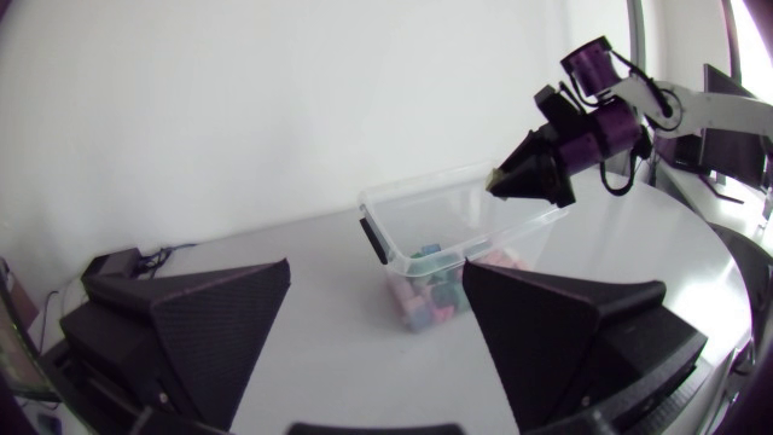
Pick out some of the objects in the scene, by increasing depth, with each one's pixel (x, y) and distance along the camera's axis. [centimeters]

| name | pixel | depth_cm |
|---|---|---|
| colored block | [445, 295] | 34.4 |
| colored block | [440, 315] | 37.2 |
| clear plastic storage box | [423, 230] | 47.4 |

